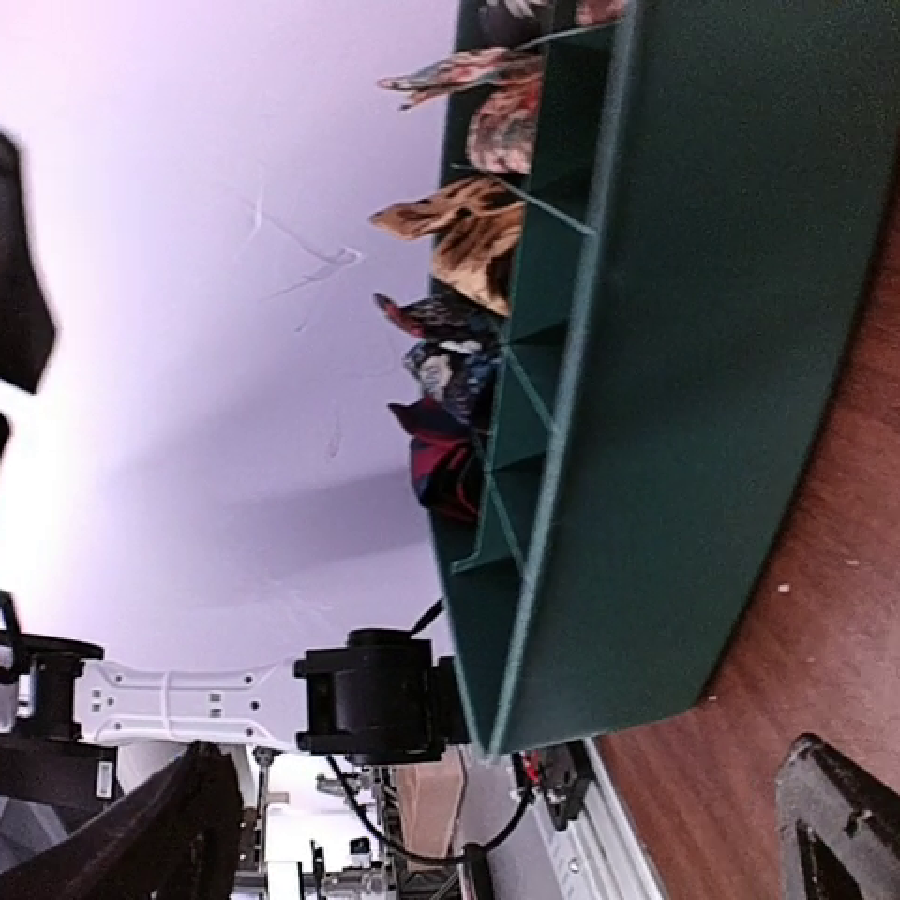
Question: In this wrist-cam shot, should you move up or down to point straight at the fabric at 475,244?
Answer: Go up.

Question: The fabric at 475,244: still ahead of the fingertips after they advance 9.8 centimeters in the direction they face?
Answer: yes

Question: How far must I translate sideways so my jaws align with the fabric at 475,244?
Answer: About 1.1 centimeters left, I think.

